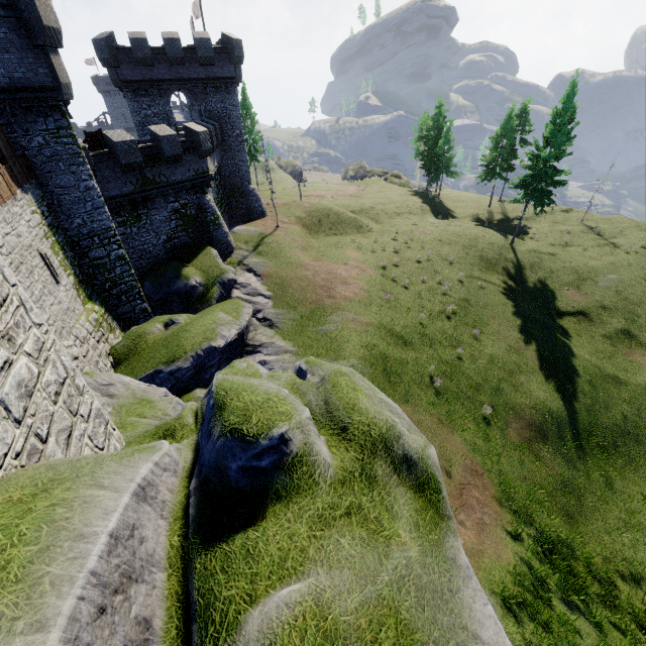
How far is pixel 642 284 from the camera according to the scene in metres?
30.6

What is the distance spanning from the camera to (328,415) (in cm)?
493

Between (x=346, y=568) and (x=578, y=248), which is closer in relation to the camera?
(x=346, y=568)

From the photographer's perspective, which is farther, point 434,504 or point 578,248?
point 578,248

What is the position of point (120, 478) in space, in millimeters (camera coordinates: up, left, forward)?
(-1661, 2155, 3439)

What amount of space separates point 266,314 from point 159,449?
19.4 metres

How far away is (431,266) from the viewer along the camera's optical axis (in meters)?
31.4

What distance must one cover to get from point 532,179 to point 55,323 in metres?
37.8

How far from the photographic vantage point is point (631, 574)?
50.0 ft

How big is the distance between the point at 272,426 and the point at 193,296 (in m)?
22.8

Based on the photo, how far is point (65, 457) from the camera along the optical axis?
13.6 feet

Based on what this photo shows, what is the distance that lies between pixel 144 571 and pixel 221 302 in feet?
74.3

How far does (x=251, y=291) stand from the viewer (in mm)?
25594

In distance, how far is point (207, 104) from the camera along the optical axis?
30844 millimetres

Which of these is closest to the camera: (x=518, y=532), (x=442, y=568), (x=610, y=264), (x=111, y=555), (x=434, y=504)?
(x=111, y=555)

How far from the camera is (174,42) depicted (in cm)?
2702

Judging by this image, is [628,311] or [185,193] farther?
[628,311]

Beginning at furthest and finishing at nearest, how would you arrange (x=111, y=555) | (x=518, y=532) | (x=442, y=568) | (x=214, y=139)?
(x=214, y=139) → (x=518, y=532) → (x=442, y=568) → (x=111, y=555)

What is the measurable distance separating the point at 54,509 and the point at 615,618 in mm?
19879

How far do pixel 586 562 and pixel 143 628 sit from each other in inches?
806

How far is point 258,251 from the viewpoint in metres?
29.8

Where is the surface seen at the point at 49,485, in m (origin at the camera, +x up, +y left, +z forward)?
(-1.49, 2.52, 2.98)

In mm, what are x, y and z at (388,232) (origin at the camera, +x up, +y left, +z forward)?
(10506, -7571, 37562)
